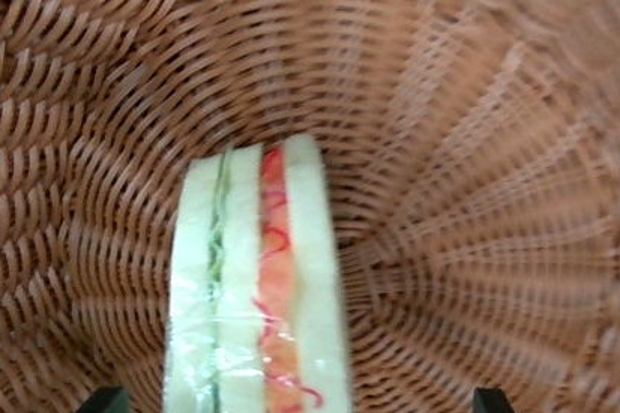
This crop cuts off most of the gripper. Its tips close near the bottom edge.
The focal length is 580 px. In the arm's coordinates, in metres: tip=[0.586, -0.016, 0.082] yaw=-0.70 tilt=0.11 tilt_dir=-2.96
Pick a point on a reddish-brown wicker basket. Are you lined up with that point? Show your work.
Reddish-brown wicker basket: pixel (541, 143)
Where the gripper would land: (306, 397)
Error right in the image ~ 0.078 m
Error up in the image ~ 0.062 m
Image right, in the arm's axes = (cos(yaw), sin(yaw)) = (cos(-0.70), sin(-0.70)) = (0.765, -0.644)
Image up, in the arm's axes = (-sin(yaw), cos(yaw)) = (0.644, 0.765)
Move = error right * image right + error up * image up = 0.078 * (0.765, -0.644) + 0.062 * (0.644, 0.765) = (0.100, -0.003) m
Target = tip + move = (0.586, -0.016) + (0.100, -0.003) = (0.686, -0.019) m
Distance to move = sqrt(0.100**2 + (-0.003)**2) = 0.100 m
Lined up (within 0.02 m)? 0.100 >= 0.02, so no
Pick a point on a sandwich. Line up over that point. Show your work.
Sandwich: pixel (260, 355)
Where the gripper would land: (306, 397)
Error right in the image ~ -0.011 m
Error up in the image ~ 0.014 m
Image right, in the arm's axes = (cos(yaw), sin(yaw)) = (cos(-0.70), sin(-0.70)) = (0.765, -0.644)
Image up, in the arm's axes = (-sin(yaw), cos(yaw)) = (0.644, 0.765)
Move = error right * image right + error up * image up = -0.011 * (0.765, -0.644) + 0.014 * (0.644, 0.765) = (0.001, 0.018) m
Target = tip + move = (0.586, -0.016) + (0.001, 0.018) = (0.587, 0.002) m
Distance to move = sqrt(0.001**2 + 0.018**2) = 0.018 m
Lined up before moving (within 0.02 m)? 0.018 < 0.02, so yes
